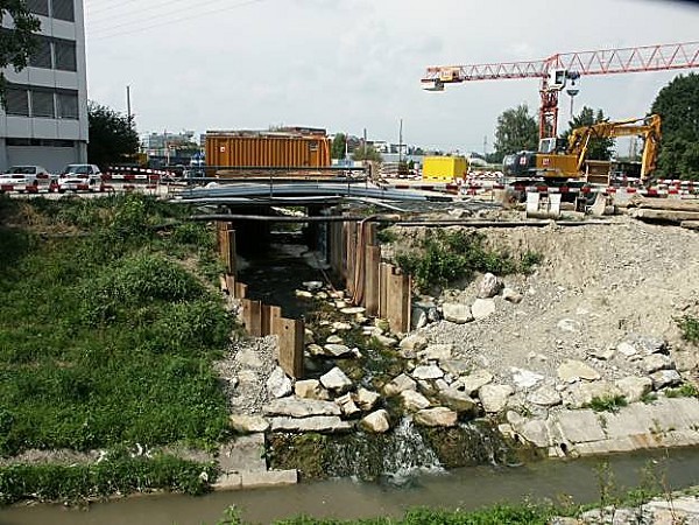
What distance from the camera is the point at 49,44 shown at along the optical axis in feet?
126

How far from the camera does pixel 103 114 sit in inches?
1853

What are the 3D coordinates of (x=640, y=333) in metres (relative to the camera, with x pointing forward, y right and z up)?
(14.70, 6.86, -1.66)

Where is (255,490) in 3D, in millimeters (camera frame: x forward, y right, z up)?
(9805, -1476, -3584)

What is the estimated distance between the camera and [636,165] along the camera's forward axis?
157 feet

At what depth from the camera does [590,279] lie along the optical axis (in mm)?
17609

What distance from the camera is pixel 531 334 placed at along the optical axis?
15.2 m

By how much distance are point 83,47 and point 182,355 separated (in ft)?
115

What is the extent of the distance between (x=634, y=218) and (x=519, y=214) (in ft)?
12.3

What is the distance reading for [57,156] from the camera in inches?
1618

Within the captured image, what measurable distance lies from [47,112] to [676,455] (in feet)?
130

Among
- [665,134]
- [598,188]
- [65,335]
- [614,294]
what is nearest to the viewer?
[65,335]

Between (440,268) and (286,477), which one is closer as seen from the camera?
(286,477)

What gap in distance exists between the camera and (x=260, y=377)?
495 inches

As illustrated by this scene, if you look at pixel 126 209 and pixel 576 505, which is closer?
pixel 576 505

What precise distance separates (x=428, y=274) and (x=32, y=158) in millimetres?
31891

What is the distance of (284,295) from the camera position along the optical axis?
64.2ft

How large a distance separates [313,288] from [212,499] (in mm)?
11142

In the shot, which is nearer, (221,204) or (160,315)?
(160,315)

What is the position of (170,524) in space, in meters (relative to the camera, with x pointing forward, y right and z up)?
(8.88, -2.55, -3.73)

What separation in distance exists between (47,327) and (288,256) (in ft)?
46.3

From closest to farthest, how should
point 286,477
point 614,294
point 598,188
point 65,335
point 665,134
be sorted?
point 286,477 → point 65,335 → point 614,294 → point 598,188 → point 665,134

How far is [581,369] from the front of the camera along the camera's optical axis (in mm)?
13375
